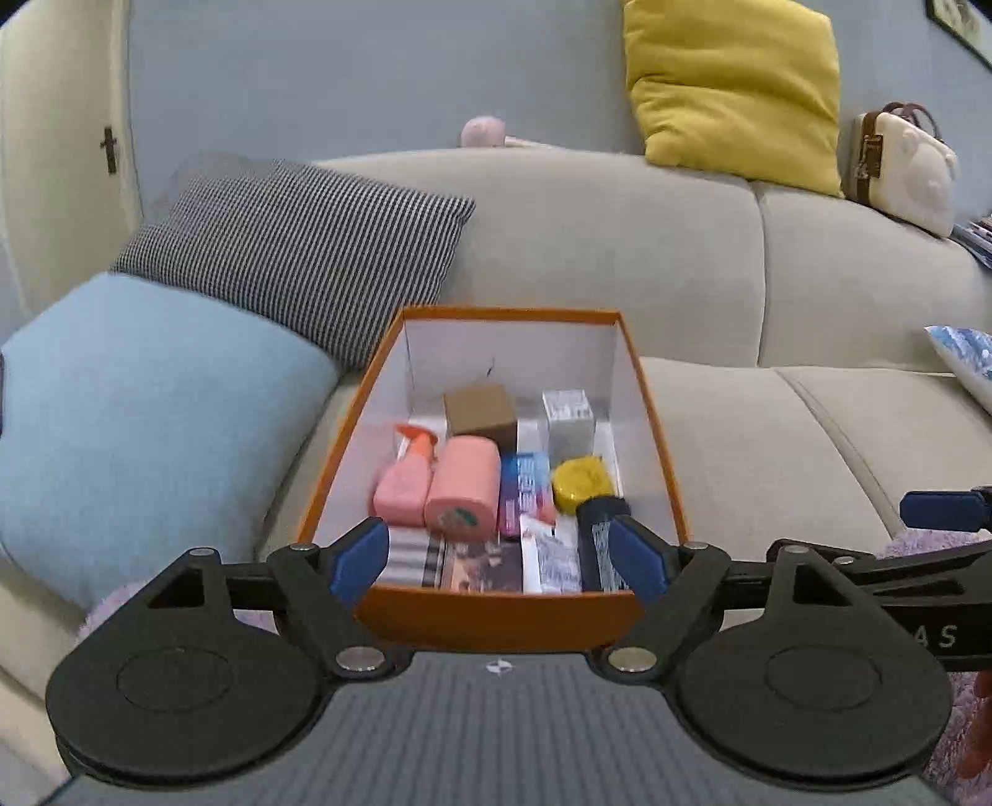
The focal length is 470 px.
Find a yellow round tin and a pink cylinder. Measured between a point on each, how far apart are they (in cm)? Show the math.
Yellow round tin: pixel (583, 484), depth ≈ 38.0 cm
Pink cylinder: pixel (465, 493), depth ≈ 34.2 cm
Difference in the image plane ≈ 9.5 cm
Depth difference = 38.0 − 34.2 = 3.8 cm
Total distance = √(difference in the image plane² + depth difference²) = √(9.5² + 3.8²) = 10.2 cm
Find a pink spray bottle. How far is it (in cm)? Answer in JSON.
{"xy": [403, 478], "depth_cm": 36.8}
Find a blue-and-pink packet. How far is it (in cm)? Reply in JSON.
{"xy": [527, 490], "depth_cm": 39.1}
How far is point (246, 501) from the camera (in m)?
0.347
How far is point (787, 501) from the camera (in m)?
0.421
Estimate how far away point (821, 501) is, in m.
0.417
